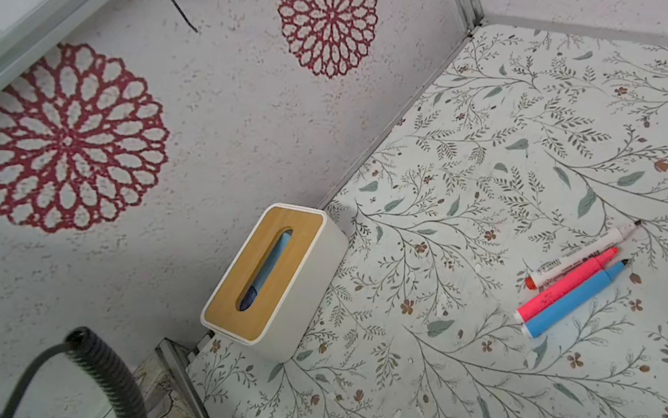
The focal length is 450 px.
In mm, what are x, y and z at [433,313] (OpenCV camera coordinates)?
(116, 111, 493)

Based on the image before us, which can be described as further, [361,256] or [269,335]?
[361,256]

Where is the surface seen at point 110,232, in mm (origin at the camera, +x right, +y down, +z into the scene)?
(-275, 29, 635)

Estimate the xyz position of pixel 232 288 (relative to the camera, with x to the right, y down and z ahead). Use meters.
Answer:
(-0.123, 0.096, 0.613)

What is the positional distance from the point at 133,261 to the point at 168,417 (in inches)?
7.84

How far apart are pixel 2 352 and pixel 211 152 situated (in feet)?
1.07

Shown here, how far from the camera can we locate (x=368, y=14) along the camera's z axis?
71.4 cm

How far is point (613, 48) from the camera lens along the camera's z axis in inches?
21.90

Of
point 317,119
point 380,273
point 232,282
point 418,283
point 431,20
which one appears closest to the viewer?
point 418,283

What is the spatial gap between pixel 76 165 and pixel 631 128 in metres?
0.66

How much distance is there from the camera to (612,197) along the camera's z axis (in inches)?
17.42

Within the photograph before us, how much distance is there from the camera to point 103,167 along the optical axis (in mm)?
605

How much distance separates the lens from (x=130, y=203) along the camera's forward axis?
63.5 cm

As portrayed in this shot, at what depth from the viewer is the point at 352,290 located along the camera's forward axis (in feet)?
1.90

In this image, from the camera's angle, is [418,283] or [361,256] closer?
[418,283]

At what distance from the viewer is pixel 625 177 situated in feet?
1.46

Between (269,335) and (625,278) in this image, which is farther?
(269,335)

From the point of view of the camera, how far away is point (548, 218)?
47.5 cm

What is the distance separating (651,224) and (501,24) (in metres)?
0.47

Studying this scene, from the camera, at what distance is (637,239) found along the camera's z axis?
0.40m

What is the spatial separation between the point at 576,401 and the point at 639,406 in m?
0.05

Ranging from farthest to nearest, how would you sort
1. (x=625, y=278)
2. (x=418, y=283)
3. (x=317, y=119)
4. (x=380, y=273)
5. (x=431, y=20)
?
(x=431, y=20) → (x=317, y=119) → (x=380, y=273) → (x=418, y=283) → (x=625, y=278)

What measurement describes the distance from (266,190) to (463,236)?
33.4cm
